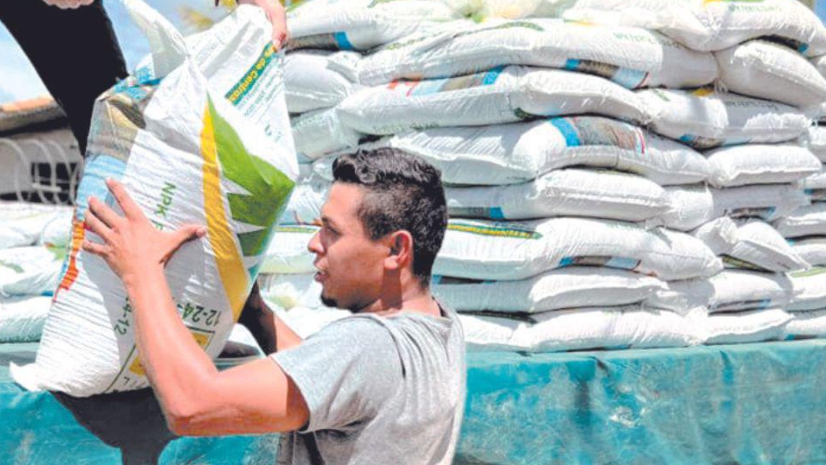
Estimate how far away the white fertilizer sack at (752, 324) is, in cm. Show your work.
Edge pixels: (703, 324), (792, 316)
Real span ~ 23.8 cm
Span in pixels = sqrt((792 - 703)**2 + (324 - 316)**2) = 89 px
Focal length ~ 1060 px
Distance = focal length * real span / span in pixels = 1060 * 23.8 / 89 = 283.5 cm
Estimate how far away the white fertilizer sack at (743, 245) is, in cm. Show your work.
Edge pixels: (691, 233), (805, 261)
Real span ~ 32.7 cm
Span in pixels = sqrt((805 - 691)**2 + (261 - 233)**2) = 117 px
Distance = focal length * real span / span in pixels = 1060 * 32.7 / 117 = 296.3 cm
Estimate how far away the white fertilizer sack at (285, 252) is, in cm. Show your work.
Edge pixels: (259, 269), (314, 269)
Real span ~ 14.5 cm
Span in pixels = 314 - 259 = 55 px
Distance = focal length * real span / span in pixels = 1060 * 14.5 / 55 = 279.5 cm
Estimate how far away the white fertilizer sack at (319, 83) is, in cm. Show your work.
Edge pixels: (284, 88), (357, 88)
Real span ~ 20.5 cm
Span in pixels = 357 - 284 = 73 px
Distance = focal length * real span / span in pixels = 1060 * 20.5 / 73 = 297.7 cm
